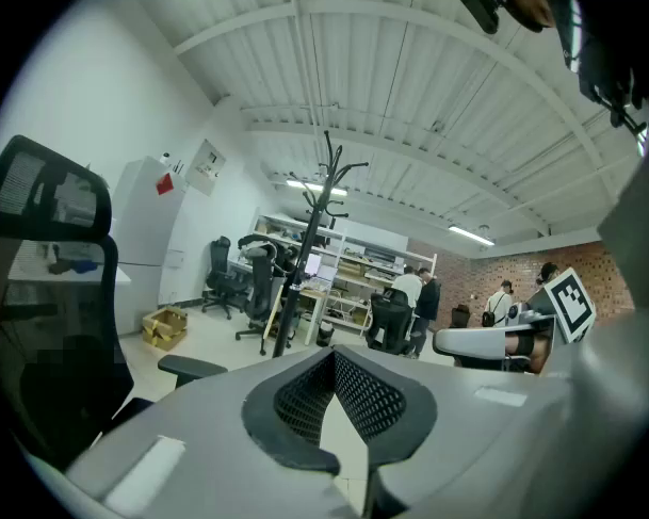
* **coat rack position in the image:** x=306, y=253
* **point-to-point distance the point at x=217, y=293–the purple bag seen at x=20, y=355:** No purple bag in this image.
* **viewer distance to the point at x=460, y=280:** 358 centimeters.
